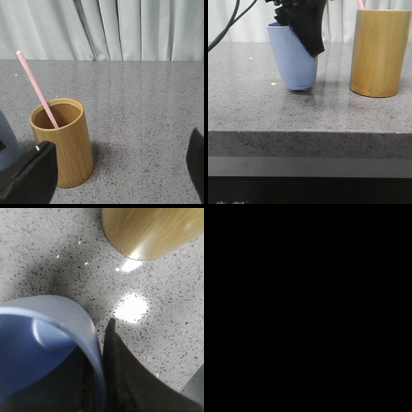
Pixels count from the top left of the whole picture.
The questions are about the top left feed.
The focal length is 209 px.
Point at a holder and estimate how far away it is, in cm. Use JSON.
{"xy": [63, 140], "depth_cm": 30.0}
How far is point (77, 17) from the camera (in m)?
0.721
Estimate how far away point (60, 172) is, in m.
0.333
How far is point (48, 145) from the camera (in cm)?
10.6
